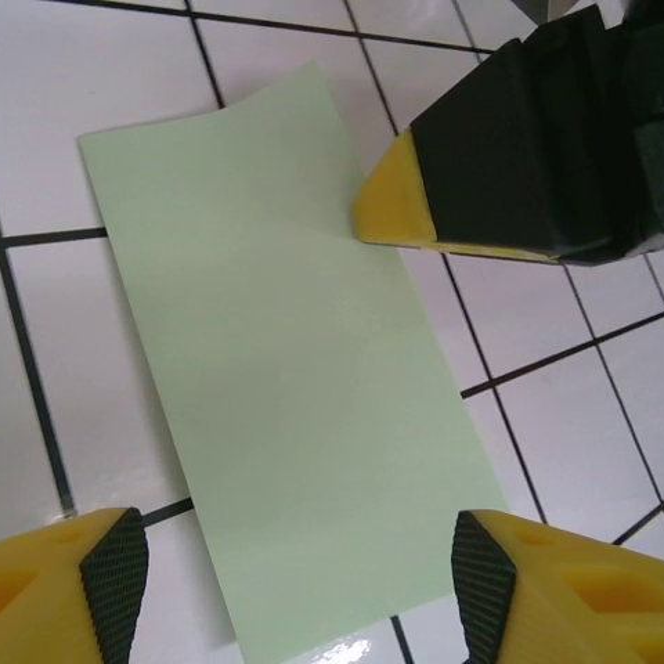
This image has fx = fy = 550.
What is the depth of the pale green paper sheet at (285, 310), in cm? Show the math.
True span ≈ 21.7 cm
Edges: (220, 111), (385, 616)
Apparent span = √((385 − 220)² + (616 − 111)²) = 531 px
Depth = focal length × true span / apparent span = 550 × 21.7 / 531 = 22.5 cm
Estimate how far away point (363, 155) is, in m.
0.273
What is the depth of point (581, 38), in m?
0.147
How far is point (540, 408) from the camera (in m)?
0.284
